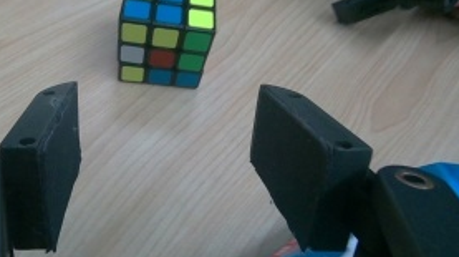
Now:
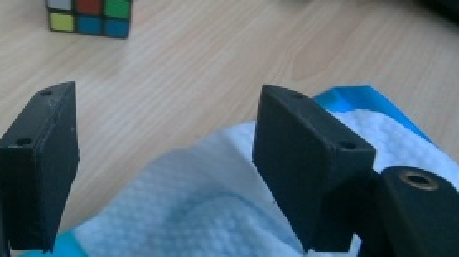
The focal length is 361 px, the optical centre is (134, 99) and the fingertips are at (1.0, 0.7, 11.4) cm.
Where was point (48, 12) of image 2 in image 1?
[120, 65]
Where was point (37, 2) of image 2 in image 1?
[106, 50]
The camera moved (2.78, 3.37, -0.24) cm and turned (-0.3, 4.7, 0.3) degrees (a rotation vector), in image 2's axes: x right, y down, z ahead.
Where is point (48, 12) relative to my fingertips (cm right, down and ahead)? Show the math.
In image 1: (120, 65)
Lens distortion: small
Corrected for the turn = (120, 65) rotated by (0.3, -4.7, -0.3) degrees = (90, 63)
Disparity in y = 63 - 12 = 51 px
Pixels from centre = 63 - 99 = -36 px
Depth = (focal length * move down - pixels from centre * move ahead) / disparity = (361 * 3.37 - (-36) * (-0.24)) / 51 = (1216.57 - 8.64) / 51 = 1207.93 / 51 = 23.7 cm
Right of the camera = (x - centre x) * depth / focal length = (48 - 134) * 23.7 / 361 = -5.6 cm
Down from the camera = (y - centre y) * depth / focal length = (12 - 99) * 23.7 / 361 = -5.7 cm
From the fingertips = (right, down, depth) - fingertips = (-5.6, -5.7, 23.7) - (1.0, 0.7, 11.4) = (-6.6, -6.4, 12.3) cm
Would the fingertips close on that exact spot? no
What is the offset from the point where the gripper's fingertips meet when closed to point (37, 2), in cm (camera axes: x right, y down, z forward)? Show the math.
In image 1: (106, 50)
Lens distortion: small
Corrected for the turn = (106, 50) rotated by (0.3, -4.7, -0.3) degrees = (76, 48)
Disparity in y = 48 - 2 = 46 px
Pixels from centre = 48 - 99 = -51 px
Depth = (focal length * move down - pixels from centre * move ahead) / disparity = (361 * 3.37 - (-51) * (-0.24)) / 46 = (1216.57 - 12.24) / 46 = 1204.33 / 46 = 26.2 cm
Right of the camera = (x - centre x) * depth / focal length = (37 - 134) * 26.2 / 361 = -7.0 cm
Down from the camera = (y - centre y) * depth / focal length = (2 - 99) * 26.2 / 361 = -7.0 cm
From the fingertips = (right, down, depth) - fingertips = (-7.0, -7.0, 26.2) - (1.0, 0.7, 11.4) = (-8.0, -7.7, 14.8) cm
Would the fingertips close on that exact spot? no
